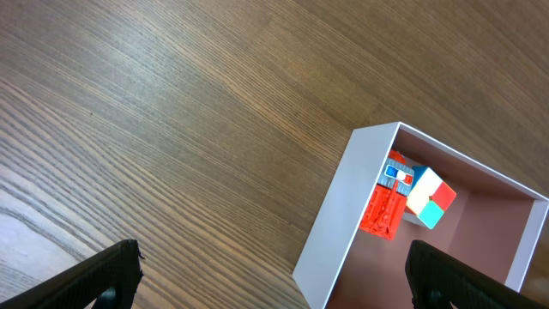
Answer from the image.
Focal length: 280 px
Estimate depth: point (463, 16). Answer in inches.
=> Seen from the camera, point (463, 16) lies at a depth of 14.4 in.
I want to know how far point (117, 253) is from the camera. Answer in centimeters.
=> Point (117, 253) appears at a camera distance of 8.2 cm.
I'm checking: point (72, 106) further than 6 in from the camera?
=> Yes
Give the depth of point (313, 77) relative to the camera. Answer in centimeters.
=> The estimated depth of point (313, 77) from the camera is 33.0 cm.
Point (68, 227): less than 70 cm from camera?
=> Yes
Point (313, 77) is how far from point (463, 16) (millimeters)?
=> The direct distance between point (463, 16) and point (313, 77) works out to 229 mm.
